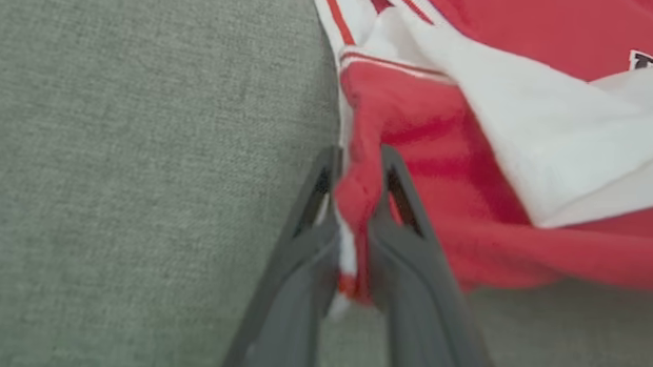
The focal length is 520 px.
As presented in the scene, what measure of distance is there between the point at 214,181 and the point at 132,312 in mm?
33

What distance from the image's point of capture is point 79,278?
0.345ft

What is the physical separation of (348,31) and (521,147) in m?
0.07

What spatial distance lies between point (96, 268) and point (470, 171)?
0.282ft

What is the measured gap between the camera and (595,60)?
19.4cm

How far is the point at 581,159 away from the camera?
0.11 metres

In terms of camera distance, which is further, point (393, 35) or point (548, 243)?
point (393, 35)

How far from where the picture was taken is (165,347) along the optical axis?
105mm

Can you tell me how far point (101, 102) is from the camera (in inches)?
4.79

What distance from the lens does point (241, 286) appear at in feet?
0.37

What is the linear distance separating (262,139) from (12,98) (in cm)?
5.8

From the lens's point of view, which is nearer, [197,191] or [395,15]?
[197,191]

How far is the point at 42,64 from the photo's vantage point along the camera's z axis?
0.12m

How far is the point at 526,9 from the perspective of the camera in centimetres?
19.4

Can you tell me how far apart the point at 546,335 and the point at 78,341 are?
0.346 ft

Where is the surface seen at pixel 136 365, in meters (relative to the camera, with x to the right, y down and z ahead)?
(-0.036, 0.034, 0.102)

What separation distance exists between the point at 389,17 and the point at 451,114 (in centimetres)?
4.1

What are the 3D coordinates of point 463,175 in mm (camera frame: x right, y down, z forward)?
(34, -2, 126)

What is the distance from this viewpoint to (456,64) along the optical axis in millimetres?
124

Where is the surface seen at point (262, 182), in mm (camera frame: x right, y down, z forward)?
(-16, 0, 126)
